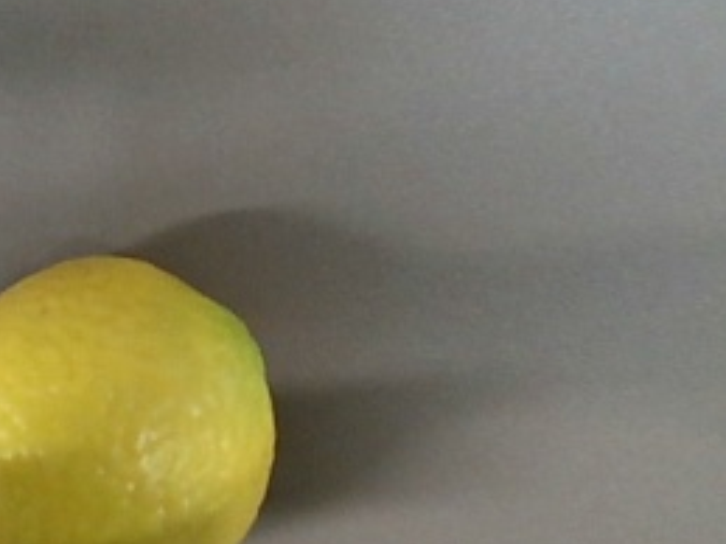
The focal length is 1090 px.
Pick the nearer of the spot at (166, 360) and the spot at (340, 466). Use a full sentence.
The spot at (166, 360) and the spot at (340, 466) differ in depth, and the closer of them is the spot at (166, 360).

How much further from the camera does the spot at (388, 365) appear to be than the spot at (248, 486)? Report lengths in m. Use a full sentence.
Relative to the camera, the spot at (388, 365) is deeper than the spot at (248, 486) by 0.04 m.

What distance separates the spot at (679, 430) from the camera? Report lengths in m. Use a full sentence.
Along the camera's viewing axis, the spot at (679, 430) is 0.24 m out.

How far off is the spot at (503, 147) from whoever took this picture? Report lengths in m. Use a full sentence.
From the lens, the spot at (503, 147) is about 0.21 m away.

Range to the spot at (718, 433)? Report lengths in m. Answer in a sentence.
The distance from the camera to the spot at (718, 433) comes out to 0.24 m.

The spot at (388, 365) and the spot at (248, 486): distance? Report lengths in m. Use a full sentence.
The distance from the spot at (388, 365) to the spot at (248, 486) is 0.05 m.

